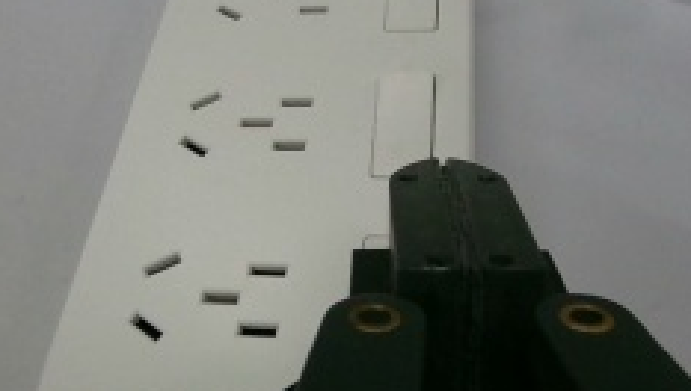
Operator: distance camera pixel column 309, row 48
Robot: 16.5 cm
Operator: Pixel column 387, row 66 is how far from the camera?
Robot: 15.8 cm
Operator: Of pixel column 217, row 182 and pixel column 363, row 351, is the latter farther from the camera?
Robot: No
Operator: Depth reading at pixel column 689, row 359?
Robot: 13.6 cm
